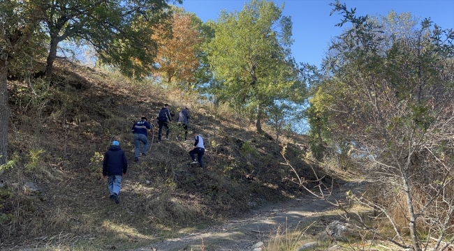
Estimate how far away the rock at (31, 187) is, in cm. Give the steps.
Endpoints: (23, 188), (37, 188)
Actual span ≈ 36.1 cm
Apparent span = 37 - 23 = 14 px
Focal length ≈ 290 px
Distance from the camera = focal length × actual span / apparent span = 290 × 36.1 / 14 = 747.8 cm
